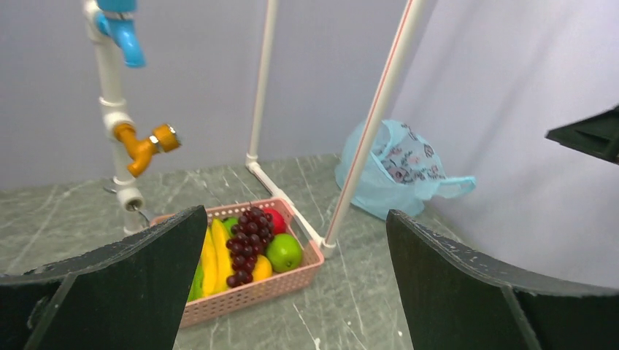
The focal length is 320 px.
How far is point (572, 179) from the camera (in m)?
0.75
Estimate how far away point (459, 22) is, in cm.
92.9
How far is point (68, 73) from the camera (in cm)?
63.1
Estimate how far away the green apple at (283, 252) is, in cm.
64.0
